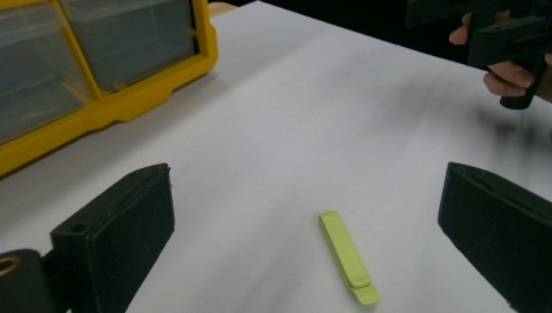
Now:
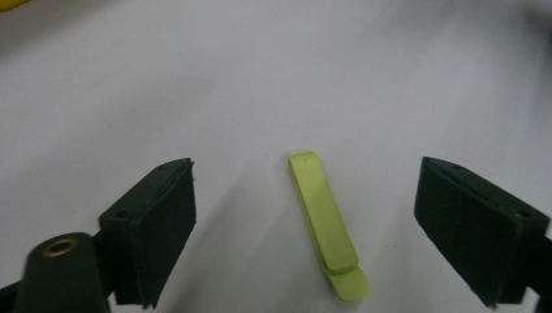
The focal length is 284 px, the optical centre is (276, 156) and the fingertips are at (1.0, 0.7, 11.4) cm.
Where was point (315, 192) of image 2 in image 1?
[338, 236]
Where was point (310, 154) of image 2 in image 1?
[333, 213]
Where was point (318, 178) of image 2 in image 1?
[340, 227]
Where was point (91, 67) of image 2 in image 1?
[184, 156]
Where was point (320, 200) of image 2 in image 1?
[343, 241]
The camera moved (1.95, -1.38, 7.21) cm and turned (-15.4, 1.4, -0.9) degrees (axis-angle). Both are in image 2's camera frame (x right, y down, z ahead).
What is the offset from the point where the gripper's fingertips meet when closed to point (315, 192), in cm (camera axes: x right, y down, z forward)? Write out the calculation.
Match in image 1: (338, 236)
Lens distortion: small
With the camera's turn undone = (338, 236) rotated by (15.4, -1.4, 0.9) degrees = (328, 158)
Shift in y = 158 - 192 = -34 px
Pixels from centre = 158 - 156 = 2 px
Depth = (focal length * move down - pixels from centre * move ahead) / shift = (284 * (-1.38) - 2 * 7.21) / (-34) = (-391.92 - 14.42) / (-34) = -406.34 / (-34) = 12.0 cm
Right of the camera = (x - centre x) * depth / focal length = (315 - 276) * 12.0 / 284 = 1.6 cm
Down from the camera = (y - centre y) * depth / focal length = (192 - 156) * 12.0 / 284 = 1.5 cm
From the fingertips = (right, down, depth) - fingertips = (1.6, 1.5, 12.0) - (1.0, 0.7, 11.4) = (0.6, 0.8, 0.6) cm
Between the fingers? yes
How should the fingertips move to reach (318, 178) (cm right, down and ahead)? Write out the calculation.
Match in image 1: (340, 227)
Lens distortion: small
With the camera's turn undone = (340, 227) rotated by (15.4, -1.4, 0.9) degrees = (330, 150)
Shift in y = 150 - 178 = -28 px
Pixels from centre = 150 - 156 = -6 px
Depth = (focal length * move down - pixels from centre * move ahead) / shift = (284 * (-1.38) - (-6) * 7.21) / (-28) = (-391.92 - (-43.26)) / (-28) = -348.66 / (-28) = 12.5 cm
Right of the camera = (x - centre x) * depth / focal length = (318 - 276) * 12.5 / 284 = 1.8 cm
Down from the camera = (y - centre y) * depth / focal length = (178 - 156) * 12.5 / 284 = 1.0 cm
From the fingertips = (right, down, depth) - fingertips = (1.8, 1.0, 12.5) - (1.0, 0.7, 11.4) = (0.8, 0.3, 1.1) cm
Between the fingers? maybe
